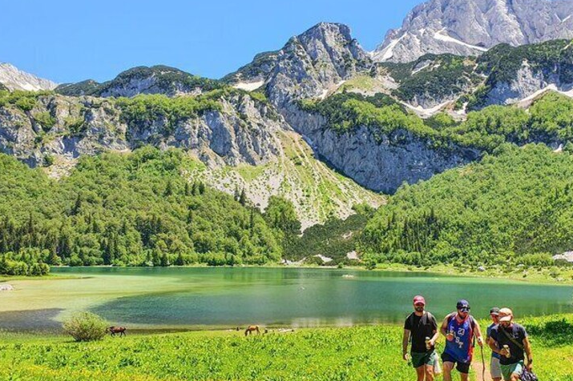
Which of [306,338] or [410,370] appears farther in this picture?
[306,338]

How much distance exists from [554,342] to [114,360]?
27.6m

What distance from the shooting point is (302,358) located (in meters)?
29.5

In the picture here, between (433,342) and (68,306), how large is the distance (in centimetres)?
7750

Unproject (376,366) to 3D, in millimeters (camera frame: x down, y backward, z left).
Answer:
(9099, -24450, -4646)

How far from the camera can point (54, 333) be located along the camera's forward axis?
54.9 metres

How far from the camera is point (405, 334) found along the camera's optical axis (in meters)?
17.1

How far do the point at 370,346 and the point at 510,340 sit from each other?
1847 cm

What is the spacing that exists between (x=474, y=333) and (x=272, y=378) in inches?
417

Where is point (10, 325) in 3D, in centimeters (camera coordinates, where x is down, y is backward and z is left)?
(1715, -6105, 3505)

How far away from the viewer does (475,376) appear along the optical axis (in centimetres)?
2199

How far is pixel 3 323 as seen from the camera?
62110mm

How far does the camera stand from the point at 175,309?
258 ft

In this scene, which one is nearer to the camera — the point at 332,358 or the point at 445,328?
the point at 445,328

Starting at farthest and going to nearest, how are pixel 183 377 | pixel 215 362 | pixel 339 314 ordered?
pixel 339 314 > pixel 215 362 > pixel 183 377

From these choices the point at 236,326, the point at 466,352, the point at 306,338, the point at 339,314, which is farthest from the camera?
the point at 339,314

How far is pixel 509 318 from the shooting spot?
1511cm

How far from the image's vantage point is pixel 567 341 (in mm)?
28206

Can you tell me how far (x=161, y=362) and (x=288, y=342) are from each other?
36.7 feet

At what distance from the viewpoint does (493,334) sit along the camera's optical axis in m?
15.4

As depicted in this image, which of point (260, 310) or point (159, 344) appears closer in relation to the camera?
point (159, 344)

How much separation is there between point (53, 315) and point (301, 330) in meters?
38.4

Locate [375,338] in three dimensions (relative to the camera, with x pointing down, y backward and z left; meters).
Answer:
(11.34, -36.08, -6.79)
